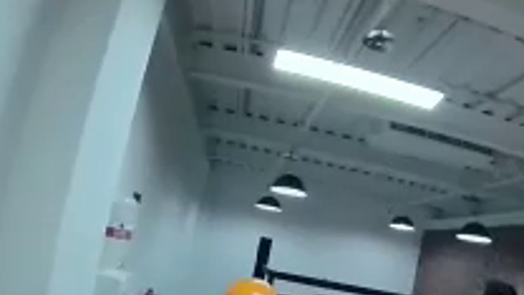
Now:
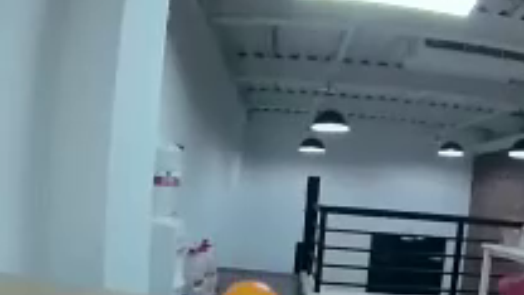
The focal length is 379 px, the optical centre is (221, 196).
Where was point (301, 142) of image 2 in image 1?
[259, 199]
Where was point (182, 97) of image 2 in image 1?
[147, 145]
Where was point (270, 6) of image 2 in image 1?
[247, 70]
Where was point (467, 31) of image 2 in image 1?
[430, 120]
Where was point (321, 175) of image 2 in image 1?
[273, 236]
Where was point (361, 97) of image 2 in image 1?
[322, 163]
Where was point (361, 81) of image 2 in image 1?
[324, 149]
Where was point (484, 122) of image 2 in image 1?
[437, 201]
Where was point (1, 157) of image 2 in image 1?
out of view
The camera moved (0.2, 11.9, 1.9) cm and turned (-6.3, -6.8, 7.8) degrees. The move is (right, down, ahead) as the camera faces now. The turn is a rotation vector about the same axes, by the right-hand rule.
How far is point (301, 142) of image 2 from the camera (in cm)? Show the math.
Match in image 1: (259, 199)
Lens distortion: small
Without the rotation = (259, 199) rotated by (6.3, 6.8, -7.8) degrees = (303, 148)
Disparity in y = 148 - 142 = 6 px, too small to triangulate
Depth by eye ≈ 458.4 cm
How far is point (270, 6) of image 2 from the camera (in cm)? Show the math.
Match in image 1: (247, 70)
Lens distortion: too large to triangulate
Depth by eye ≈ 321.3 cm
